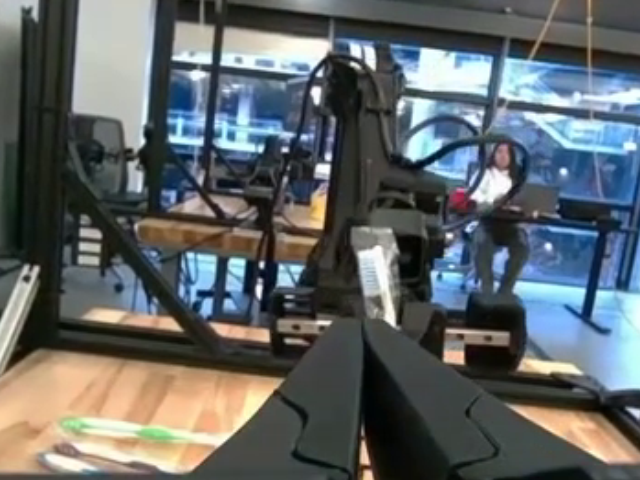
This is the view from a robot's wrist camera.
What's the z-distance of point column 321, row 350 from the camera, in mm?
I'd say 90 mm.

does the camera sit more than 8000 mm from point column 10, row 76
no

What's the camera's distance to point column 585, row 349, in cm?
Around 355.7 cm.

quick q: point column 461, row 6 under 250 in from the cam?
yes

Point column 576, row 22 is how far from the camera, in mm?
Its depth is about 4211 mm.

